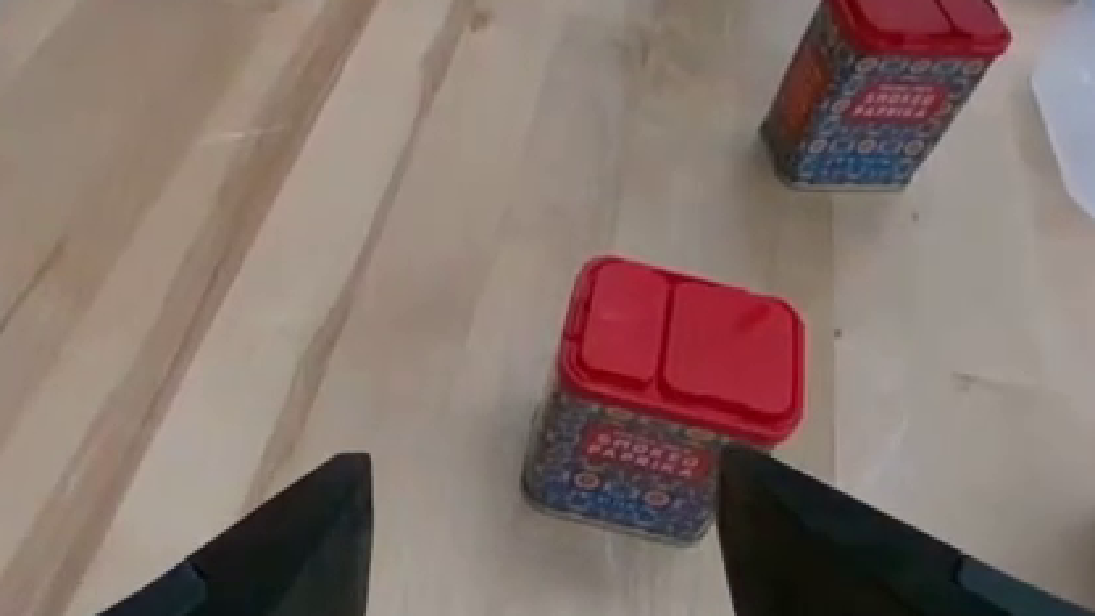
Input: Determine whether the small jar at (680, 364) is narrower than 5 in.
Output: Yes.
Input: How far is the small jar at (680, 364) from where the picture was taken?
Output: 8.9 in.
